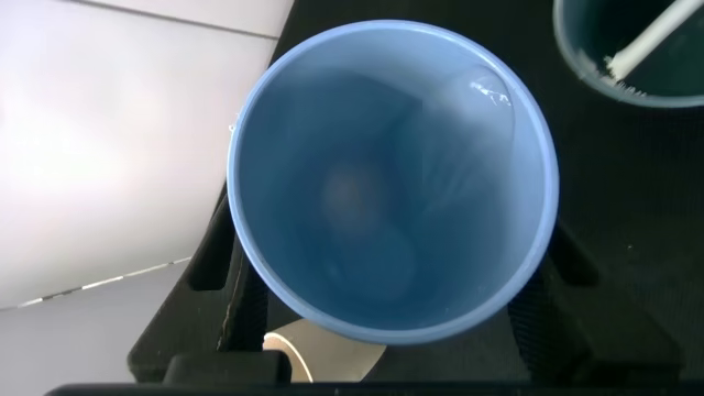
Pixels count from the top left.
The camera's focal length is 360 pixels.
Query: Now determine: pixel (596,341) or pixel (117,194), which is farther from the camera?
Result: Pixel (117,194).
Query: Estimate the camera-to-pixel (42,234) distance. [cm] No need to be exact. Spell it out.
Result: Forty-three centimetres.
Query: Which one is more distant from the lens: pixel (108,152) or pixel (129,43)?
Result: Pixel (108,152).
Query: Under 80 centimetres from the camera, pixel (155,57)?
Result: Yes.
